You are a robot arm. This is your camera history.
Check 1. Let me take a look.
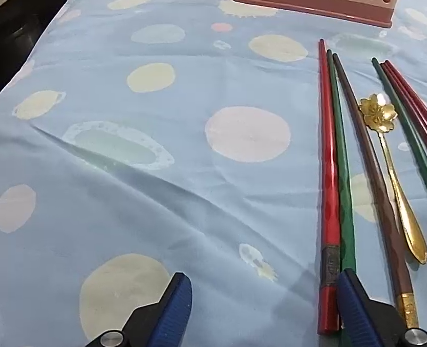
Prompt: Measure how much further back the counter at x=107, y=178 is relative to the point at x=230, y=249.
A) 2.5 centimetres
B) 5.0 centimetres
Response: A)

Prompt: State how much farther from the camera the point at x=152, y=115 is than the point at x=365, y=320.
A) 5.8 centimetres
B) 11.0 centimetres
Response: B)

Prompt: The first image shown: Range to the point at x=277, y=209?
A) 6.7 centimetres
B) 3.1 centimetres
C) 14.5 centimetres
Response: C)

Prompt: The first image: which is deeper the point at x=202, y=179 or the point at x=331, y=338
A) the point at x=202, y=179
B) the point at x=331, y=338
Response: A)

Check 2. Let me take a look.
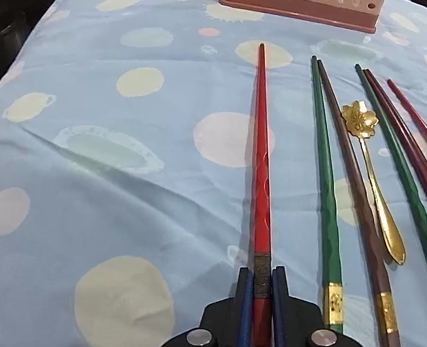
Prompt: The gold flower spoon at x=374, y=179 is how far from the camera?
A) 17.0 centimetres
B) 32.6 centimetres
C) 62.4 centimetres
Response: A)

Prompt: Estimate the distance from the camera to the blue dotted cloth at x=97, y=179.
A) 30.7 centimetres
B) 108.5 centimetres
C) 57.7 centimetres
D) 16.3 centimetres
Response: D)

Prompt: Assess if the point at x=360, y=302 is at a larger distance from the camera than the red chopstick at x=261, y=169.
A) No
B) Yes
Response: A)

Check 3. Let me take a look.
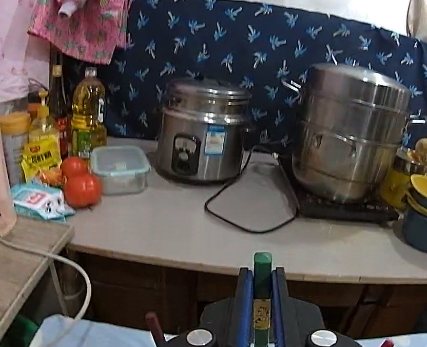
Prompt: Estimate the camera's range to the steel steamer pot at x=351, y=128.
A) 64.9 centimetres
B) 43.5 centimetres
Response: A)

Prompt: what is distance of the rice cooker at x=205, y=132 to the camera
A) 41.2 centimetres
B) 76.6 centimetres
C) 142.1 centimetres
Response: B)

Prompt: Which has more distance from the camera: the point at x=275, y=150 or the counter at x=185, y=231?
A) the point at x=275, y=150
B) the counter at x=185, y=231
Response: A)

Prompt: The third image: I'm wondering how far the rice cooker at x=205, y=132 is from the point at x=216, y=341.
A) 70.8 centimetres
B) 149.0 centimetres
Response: A)

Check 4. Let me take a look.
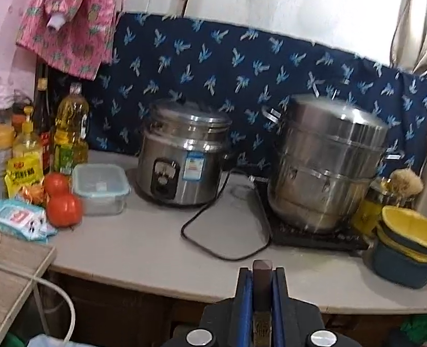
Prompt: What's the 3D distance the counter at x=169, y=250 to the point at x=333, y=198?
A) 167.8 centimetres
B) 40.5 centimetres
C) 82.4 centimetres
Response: B)

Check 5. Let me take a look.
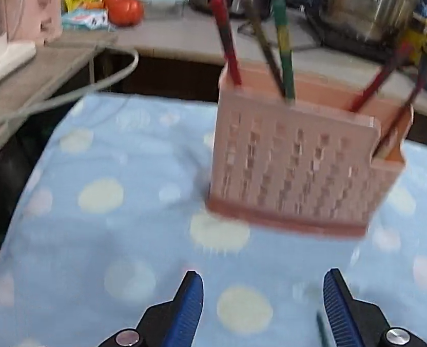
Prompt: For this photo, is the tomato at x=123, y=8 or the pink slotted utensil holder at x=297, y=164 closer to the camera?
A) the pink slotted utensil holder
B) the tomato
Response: A)

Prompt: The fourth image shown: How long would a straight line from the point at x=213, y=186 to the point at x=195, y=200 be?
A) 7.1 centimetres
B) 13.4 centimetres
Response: A)

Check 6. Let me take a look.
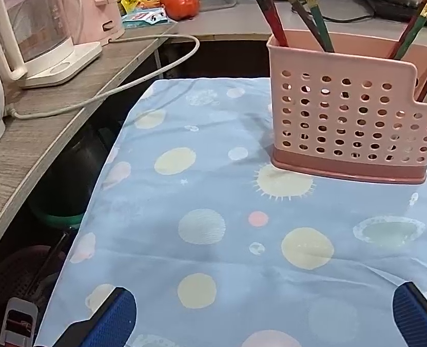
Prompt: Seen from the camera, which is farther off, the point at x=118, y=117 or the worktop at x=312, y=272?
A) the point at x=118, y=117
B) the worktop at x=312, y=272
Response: A)

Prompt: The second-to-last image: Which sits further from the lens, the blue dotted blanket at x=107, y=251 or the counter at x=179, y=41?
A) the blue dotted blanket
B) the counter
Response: B)

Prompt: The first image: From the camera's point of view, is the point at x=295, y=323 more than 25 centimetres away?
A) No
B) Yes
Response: A)

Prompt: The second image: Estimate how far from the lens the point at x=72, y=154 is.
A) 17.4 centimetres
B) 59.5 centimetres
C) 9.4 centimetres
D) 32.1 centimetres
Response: A)

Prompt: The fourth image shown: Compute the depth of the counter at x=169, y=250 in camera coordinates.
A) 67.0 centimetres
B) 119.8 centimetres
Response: A)

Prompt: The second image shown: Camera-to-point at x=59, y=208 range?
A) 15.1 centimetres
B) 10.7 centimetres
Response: A)

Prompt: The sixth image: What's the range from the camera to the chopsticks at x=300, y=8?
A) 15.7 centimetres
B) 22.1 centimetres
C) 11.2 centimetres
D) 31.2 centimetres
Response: B)

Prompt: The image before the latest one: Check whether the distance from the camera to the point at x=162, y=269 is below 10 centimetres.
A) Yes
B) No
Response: B)

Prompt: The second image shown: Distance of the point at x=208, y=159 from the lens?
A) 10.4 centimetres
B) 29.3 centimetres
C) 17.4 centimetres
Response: C)

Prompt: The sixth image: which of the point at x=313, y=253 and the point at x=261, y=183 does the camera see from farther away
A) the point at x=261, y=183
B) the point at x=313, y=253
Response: A)

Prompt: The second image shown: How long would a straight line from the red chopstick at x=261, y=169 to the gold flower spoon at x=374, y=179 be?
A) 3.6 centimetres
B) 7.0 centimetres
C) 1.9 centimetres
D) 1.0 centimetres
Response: B)

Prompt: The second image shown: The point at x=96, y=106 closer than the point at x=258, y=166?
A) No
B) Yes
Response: A)

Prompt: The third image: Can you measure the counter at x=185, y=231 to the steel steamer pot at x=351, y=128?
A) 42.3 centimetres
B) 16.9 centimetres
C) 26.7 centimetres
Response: A)

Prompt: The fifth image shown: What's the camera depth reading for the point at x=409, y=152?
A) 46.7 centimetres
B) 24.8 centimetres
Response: A)

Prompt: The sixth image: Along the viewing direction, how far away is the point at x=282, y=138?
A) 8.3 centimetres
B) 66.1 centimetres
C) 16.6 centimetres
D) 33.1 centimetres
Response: D)

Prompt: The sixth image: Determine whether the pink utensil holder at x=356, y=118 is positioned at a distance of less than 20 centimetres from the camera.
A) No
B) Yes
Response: A)

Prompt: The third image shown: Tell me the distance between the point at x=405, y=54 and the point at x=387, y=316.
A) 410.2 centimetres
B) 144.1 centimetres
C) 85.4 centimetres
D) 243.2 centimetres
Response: C)

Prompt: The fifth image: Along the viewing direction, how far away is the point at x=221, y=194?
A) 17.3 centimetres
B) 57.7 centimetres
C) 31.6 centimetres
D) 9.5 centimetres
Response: C)

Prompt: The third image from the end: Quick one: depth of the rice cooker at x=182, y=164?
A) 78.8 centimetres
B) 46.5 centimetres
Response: A)

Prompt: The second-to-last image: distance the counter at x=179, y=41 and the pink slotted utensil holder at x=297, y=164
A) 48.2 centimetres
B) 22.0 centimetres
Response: A)

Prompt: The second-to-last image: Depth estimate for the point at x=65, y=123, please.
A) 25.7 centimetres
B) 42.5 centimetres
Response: B)

